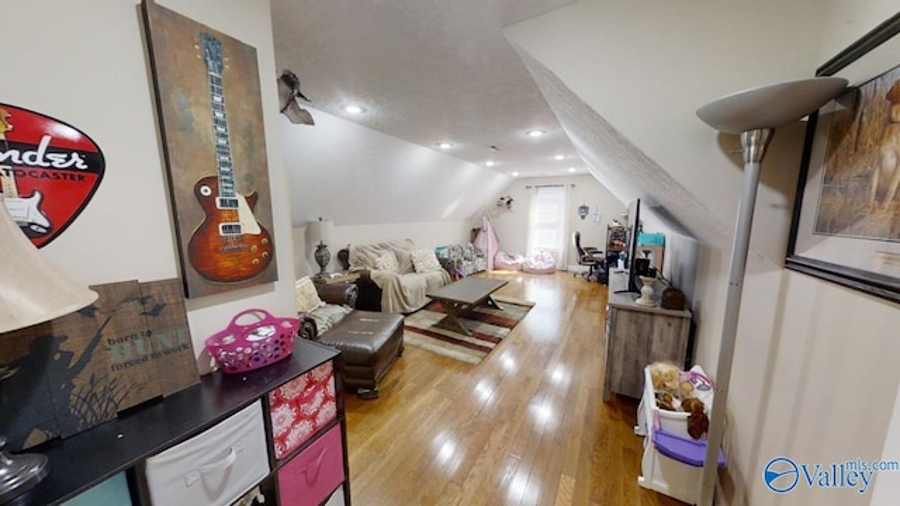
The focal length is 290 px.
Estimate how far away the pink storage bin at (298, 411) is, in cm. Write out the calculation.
Edges: (330, 362), (276, 458)
Physical span ≈ 37.7 cm
Span in the image = √((330 − 276)² + (458 − 362)²) = 110 px
Depth = focal length × physical span / span in the image = 290 × 37.7 / 110 = 99.4 cm
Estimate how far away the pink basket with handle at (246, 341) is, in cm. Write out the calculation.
Edges: (206, 351), (299, 321)
Physical span ≈ 32.4 cm
Span in the image = √((299 − 206)² + (351 − 321)²) = 98 px
Depth = focal length × physical span / span in the image = 290 × 32.4 / 98 = 95.9 cm
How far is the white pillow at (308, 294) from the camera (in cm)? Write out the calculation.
Edges: (297, 279), (313, 310)
Physical span ≈ 32.8 cm
Span in the image = √((313 − 297)² + (310 − 279)²) = 35 px
Depth = focal length × physical span / span in the image = 290 × 32.8 / 35 = 271.8 cm
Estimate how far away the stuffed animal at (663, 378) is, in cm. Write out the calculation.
Edges: (665, 362), (665, 392)
Physical span ≈ 17.8 cm
Span in the image = 392 − 362 = 30 px
Depth = focal length × physical span / span in the image = 290 × 17.8 / 30 = 172.1 cm
